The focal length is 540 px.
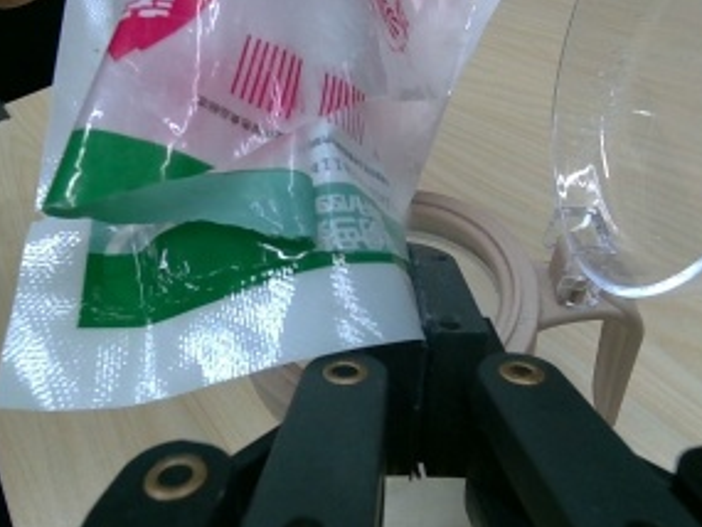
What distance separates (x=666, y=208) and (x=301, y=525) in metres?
0.112

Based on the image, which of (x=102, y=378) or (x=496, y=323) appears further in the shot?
(x=496, y=323)

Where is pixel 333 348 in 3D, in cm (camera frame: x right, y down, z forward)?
(-0.3, 1.3, 8.0)

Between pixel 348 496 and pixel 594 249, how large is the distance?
0.306 feet

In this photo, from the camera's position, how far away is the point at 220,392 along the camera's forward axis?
23.3cm

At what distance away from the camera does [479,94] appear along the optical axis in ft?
1.220

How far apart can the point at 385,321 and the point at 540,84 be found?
0.344m

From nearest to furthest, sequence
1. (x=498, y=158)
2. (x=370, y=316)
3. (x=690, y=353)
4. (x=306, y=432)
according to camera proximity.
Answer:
(x=306, y=432) → (x=370, y=316) → (x=690, y=353) → (x=498, y=158)

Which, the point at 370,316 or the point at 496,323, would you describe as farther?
the point at 496,323

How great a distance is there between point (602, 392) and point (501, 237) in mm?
67

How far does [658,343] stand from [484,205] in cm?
11.1

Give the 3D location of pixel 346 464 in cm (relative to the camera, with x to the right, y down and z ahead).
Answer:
(0.0, 2.1, 5.7)

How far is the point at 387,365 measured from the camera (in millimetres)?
81

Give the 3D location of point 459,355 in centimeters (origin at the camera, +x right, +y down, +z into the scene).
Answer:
(1.7, 1.4, 8.2)

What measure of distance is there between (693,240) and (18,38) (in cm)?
105.7

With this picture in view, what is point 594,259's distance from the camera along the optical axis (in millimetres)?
120

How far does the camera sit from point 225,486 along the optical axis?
0.056 metres

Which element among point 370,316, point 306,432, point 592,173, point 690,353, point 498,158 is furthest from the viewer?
point 498,158

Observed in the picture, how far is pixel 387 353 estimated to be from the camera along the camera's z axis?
0.081 meters

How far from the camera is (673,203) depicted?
0.399 ft

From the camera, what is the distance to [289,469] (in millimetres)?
56

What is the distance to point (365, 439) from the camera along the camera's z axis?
0.060 meters

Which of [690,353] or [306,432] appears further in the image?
[690,353]
